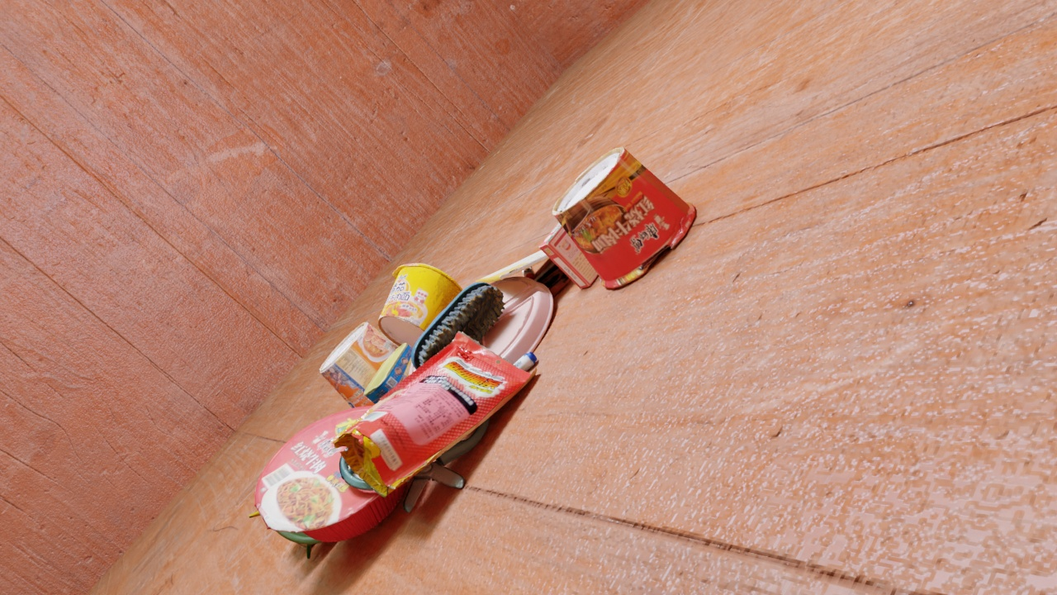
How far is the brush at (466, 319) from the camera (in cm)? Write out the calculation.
Edge pixels: (496, 288), (418, 367)
Actual size across the line of sight ≈ 14.1 cm
Apparent size = √((496 - 418)² + (367 - 288)²) = 111 px
Focal length ≈ 760 px
Depth = focal length · actual size / apparent size = 760 · 14.1 / 111 = 96.5 cm
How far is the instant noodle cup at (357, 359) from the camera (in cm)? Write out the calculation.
Edge pixels: (385, 336), (339, 393)
Actual size across the line of sight ≈ 13.1 cm
Apparent size = √((385 - 339)² + (393 - 336)²) = 73 px
Depth = focal length · actual size / apparent size = 760 · 13.1 / 73 = 136.4 cm
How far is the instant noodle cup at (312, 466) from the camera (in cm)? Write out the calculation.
Edge pixels: (369, 407), (269, 528)
Actual size across the line of sight ≈ 18.2 cm
Apparent size = √((369 - 269)² + (528 - 407)²) = 157 px
Depth = focal length · actual size / apparent size = 760 · 18.2 / 157 = 88.1 cm
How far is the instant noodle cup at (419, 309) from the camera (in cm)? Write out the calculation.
Edge pixels: (441, 269), (384, 334)
Actual size across the line of sight ≈ 15.1 cm
Apparent size = √((441 - 384)² + (334 - 269)²) = 86 px
Depth = focal length · actual size / apparent size = 760 · 15.1 / 86 = 133.4 cm
